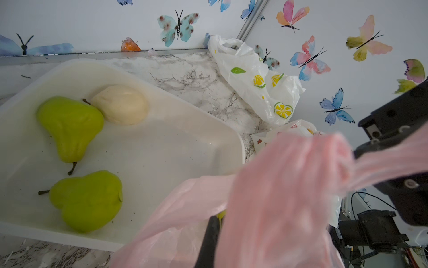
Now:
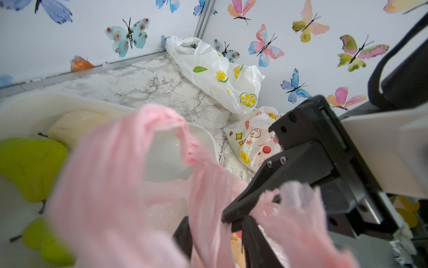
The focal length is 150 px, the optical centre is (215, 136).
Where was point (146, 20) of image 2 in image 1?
[196, 15]
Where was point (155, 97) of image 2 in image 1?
[190, 89]
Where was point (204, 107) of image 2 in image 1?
[235, 109]
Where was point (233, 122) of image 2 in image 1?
[262, 130]
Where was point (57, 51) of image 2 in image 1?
[114, 30]
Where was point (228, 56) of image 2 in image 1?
[267, 63]
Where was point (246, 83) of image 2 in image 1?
[284, 93]
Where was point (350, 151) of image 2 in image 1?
moved
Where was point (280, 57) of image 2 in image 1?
[325, 73]
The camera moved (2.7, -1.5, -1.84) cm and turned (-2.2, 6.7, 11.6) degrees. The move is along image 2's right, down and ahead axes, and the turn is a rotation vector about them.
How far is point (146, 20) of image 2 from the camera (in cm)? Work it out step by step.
Match in image 1: (196, 15)
Lens distortion: small, but non-square pixels can throw off triangulation
Estimated depth ≈ 47.3 cm
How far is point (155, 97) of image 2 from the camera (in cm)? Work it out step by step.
Match in image 1: (190, 89)
Lens distortion: small
Without the rotation = (190, 89) rotated by (2.2, -6.7, -11.6) degrees = (161, 89)
Shift in y = 89 − 97 = -8 px, too small to triangulate
Estimated depth ≈ 45.1 cm
